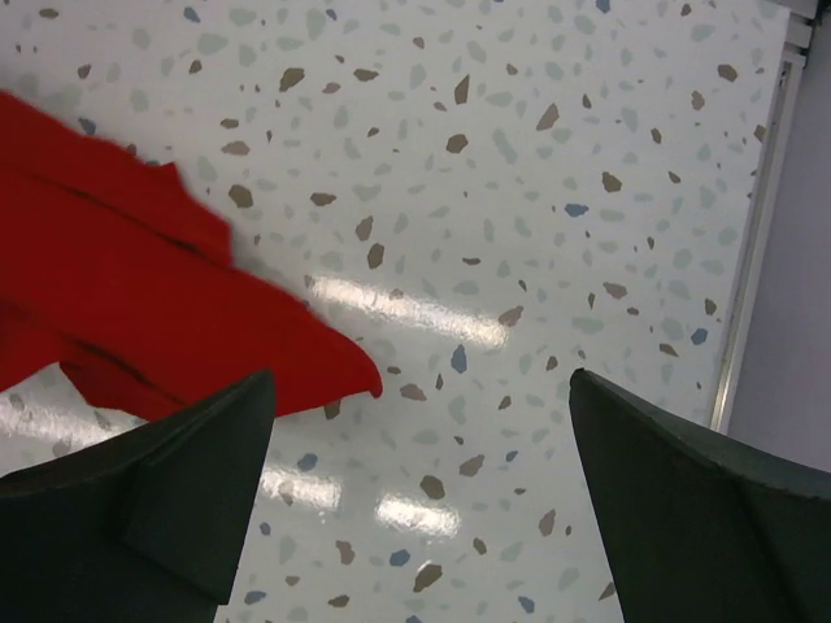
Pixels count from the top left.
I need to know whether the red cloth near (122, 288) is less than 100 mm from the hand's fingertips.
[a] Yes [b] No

[b] No

